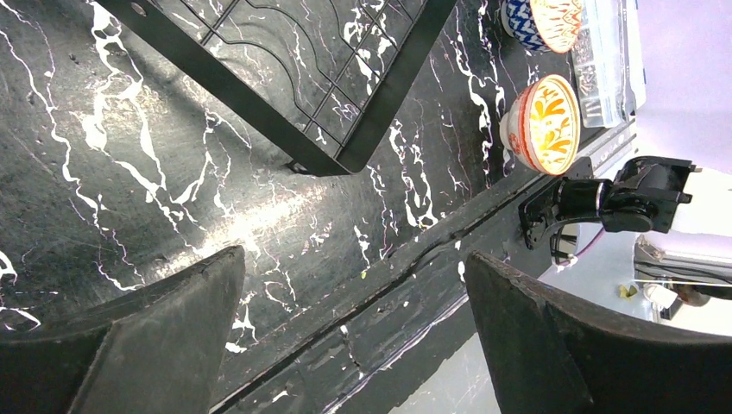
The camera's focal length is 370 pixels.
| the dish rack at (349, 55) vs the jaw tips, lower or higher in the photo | Higher |
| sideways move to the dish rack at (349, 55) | Left by 0.7cm |
